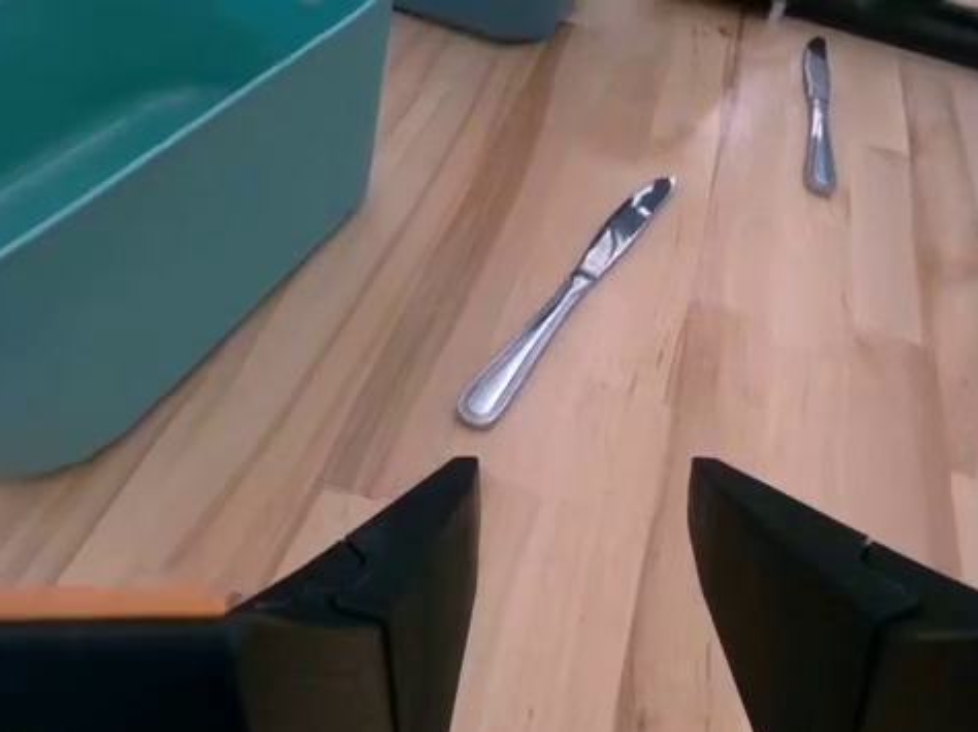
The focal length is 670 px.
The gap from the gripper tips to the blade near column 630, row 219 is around 298 mm.
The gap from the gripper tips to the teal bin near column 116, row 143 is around 370 mm.
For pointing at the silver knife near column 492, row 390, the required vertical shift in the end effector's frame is down.
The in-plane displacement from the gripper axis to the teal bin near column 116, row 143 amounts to 233 mm to the left and 53 mm up.
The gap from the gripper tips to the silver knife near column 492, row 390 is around 193 mm.
